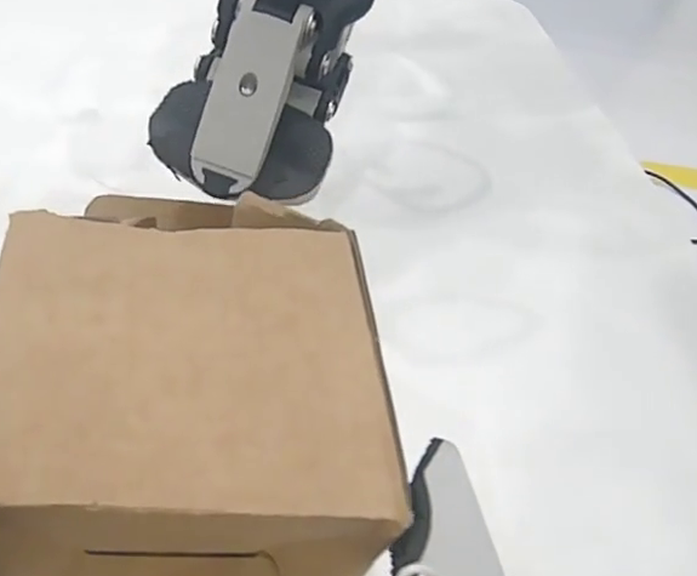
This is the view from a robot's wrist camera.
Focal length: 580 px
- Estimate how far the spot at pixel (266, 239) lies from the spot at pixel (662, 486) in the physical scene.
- roughly 0.178m
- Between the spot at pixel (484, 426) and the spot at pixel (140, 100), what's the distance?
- roughly 0.260m
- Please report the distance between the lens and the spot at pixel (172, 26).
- roughly 0.424m
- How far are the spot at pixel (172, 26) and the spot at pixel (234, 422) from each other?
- roughly 0.398m
